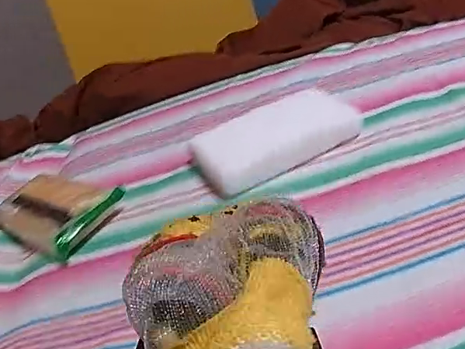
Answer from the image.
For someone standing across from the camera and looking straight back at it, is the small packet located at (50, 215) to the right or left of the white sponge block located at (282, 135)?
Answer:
Right.
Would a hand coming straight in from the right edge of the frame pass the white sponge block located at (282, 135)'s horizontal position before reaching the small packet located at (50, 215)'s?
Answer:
Yes.
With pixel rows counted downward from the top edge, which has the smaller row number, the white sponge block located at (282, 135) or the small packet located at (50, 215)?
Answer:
The white sponge block.
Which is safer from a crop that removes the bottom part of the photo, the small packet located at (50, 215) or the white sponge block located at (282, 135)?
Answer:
The white sponge block.
